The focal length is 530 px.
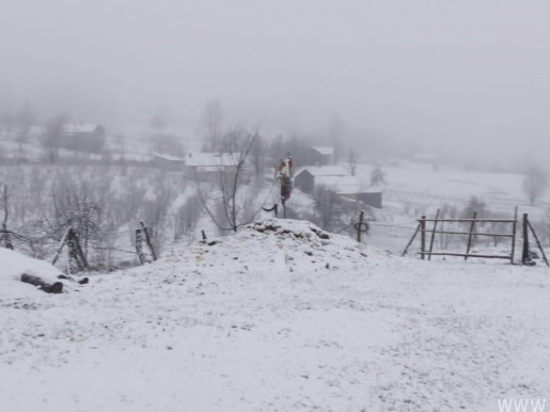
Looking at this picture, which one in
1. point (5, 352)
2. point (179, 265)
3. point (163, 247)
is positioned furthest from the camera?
point (163, 247)

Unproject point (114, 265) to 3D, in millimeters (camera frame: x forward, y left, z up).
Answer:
(28639, 8392, -3127)

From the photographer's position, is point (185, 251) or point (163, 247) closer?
point (185, 251)

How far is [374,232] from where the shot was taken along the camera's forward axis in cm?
4868

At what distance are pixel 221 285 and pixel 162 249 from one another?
109 ft

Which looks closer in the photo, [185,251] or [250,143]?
[185,251]

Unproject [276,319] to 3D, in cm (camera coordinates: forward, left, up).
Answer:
(978, -3, -210)

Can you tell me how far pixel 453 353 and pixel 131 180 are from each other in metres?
60.7

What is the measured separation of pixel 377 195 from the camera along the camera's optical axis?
6363 cm

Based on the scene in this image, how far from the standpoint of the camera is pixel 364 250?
61.9 feet

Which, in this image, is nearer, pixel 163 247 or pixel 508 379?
pixel 508 379

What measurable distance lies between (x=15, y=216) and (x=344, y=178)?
3339 cm

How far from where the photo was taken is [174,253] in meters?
16.2

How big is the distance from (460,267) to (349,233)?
32.1 m

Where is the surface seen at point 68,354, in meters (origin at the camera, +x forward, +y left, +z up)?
(7.39, 2.77, -2.02)

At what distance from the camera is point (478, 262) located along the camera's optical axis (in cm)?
1919

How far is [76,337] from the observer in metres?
8.11

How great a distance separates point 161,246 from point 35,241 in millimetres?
24233

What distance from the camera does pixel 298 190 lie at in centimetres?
5658

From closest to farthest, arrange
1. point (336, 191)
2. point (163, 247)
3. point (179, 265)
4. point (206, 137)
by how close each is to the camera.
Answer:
point (179, 265)
point (163, 247)
point (336, 191)
point (206, 137)

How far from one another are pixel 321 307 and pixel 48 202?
48.1m

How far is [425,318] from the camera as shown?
10433 mm

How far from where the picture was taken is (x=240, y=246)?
1688 centimetres
